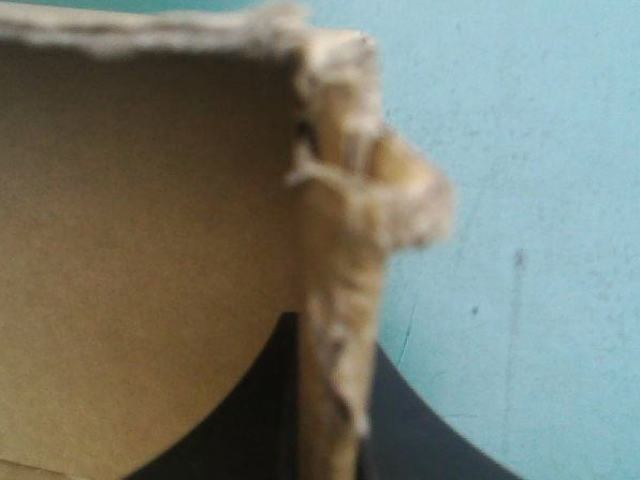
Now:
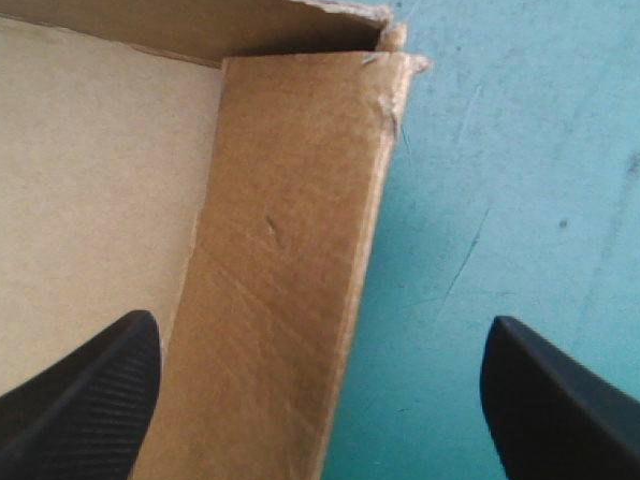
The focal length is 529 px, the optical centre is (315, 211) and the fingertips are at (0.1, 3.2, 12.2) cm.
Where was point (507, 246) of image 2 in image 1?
[432, 334]
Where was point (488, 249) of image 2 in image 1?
[419, 337]
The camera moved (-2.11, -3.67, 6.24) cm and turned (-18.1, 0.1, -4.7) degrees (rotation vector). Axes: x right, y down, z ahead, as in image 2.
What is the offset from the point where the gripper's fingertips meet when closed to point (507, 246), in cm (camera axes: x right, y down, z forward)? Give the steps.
Match in image 1: (432, 334)
Lens distortion: small
Corrected for the turn = (432, 334) rotated by (18.1, -0.1, 4.7) degrees = (425, 174)
Disparity in x = 425 - 507 = -82 px
Pixels from centre = 425 - 315 = 110 px
Depth = (focal length × move right - pixels from centre × move ahead) / disparity = (529 × (-2.11) - 110 × 6.24) / (-82) = (-1116.19 - 686.4) / (-82) = -1802.59 / (-82) = 22.0 cm
Right of the camera = (x - centre x) × depth / focal length = (507 - 315) × 22.0 / 529 = 8.0 cm
Down from the camera = (y - centre y) × depth / focal length = (246 - 211) × 22.0 / 529 = 1.5 cm
From the fingertips = (right, down, depth) - fingertips = (8.0, 1.5, 22.0) - (0.1, 3.2, 12.2) = (7.9, -1.7, 9.8) cm
Between the fingers? no
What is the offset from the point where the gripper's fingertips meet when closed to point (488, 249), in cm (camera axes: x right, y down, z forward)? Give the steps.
Match in image 1: (419, 337)
Lens distortion: small
Corrected for the turn = (419, 337) rotated by (18.1, -0.1, 4.7) degrees = (412, 175)
Disparity in x = 412 - 488 = -76 px
Pixels from centre = 412 - 315 = 97 px
Depth = (focal length × move right - pixels from centre × move ahead) / disparity = (529 × (-2.11) - 97 × 6.24) / (-76) = (-1116.19 - 605.28) / (-76) = -1721.47 / (-76) = 22.7 cm
Right of the camera = (x - centre x) × depth / focal length = (488 - 315) × 22.7 / 529 = 7.4 cm
Down from the camera = (y - centre y) × depth / focal length = (249 - 211) × 22.7 / 529 = 1.6 cm
From the fingertips = (right, down, depth) - fingertips = (7.4, 1.6, 22.7) - (0.1, 3.2, 12.2) = (7.3, -1.6, 10.5) cm
Between the fingers? no
